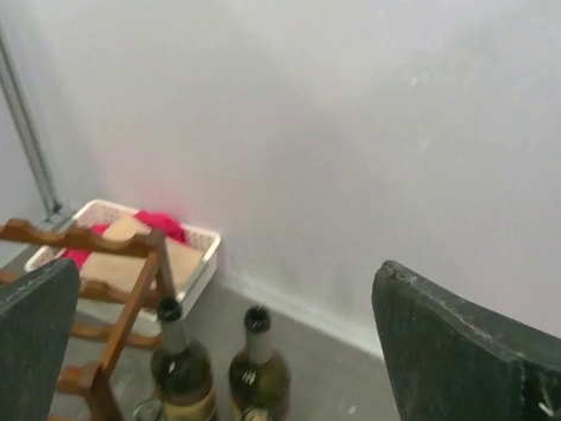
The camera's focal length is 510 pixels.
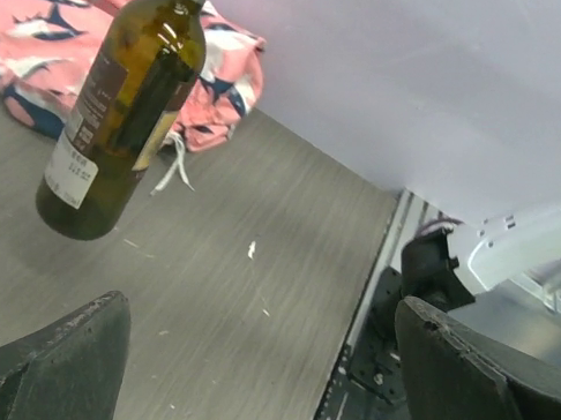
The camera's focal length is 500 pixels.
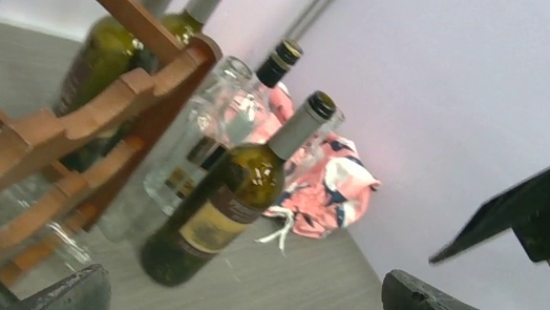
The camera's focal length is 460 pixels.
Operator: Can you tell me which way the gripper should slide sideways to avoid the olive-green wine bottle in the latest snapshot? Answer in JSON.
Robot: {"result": "right"}
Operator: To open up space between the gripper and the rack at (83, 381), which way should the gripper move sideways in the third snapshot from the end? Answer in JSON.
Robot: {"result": "right"}
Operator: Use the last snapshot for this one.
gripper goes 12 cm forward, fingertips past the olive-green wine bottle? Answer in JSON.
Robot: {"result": false}
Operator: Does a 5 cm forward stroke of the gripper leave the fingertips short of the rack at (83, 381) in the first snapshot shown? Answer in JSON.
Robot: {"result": true}
